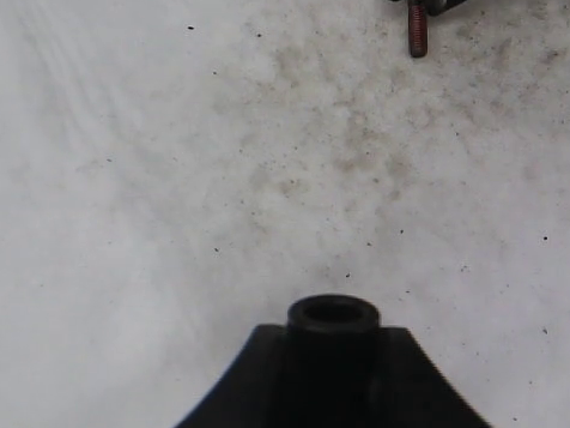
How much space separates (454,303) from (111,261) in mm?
161

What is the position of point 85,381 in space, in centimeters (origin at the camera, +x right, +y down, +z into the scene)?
(-8.4, 7.1, 25.9)

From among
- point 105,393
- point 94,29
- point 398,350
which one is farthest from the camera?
point 94,29

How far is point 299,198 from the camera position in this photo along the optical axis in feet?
0.946

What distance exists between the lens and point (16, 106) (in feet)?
0.950

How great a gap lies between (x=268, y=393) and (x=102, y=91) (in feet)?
0.783

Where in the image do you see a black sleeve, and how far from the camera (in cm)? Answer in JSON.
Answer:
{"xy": [332, 402], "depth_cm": 11.1}

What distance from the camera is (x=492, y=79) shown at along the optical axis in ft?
1.032

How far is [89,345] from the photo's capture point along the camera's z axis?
0.863 feet

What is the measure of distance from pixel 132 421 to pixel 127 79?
160 mm

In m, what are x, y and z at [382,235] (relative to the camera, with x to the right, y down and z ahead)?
(0.048, 0.011, 0.287)

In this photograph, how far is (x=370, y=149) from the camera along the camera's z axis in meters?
0.298

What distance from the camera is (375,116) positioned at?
0.995ft

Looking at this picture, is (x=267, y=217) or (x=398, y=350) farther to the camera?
(x=267, y=217)

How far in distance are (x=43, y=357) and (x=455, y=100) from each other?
0.233 meters

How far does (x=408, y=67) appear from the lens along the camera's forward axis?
31.3 centimetres

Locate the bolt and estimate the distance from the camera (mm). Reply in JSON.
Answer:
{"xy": [419, 31], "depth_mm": 310}

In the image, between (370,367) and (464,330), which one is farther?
(464,330)

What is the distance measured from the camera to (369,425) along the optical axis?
0.115 meters
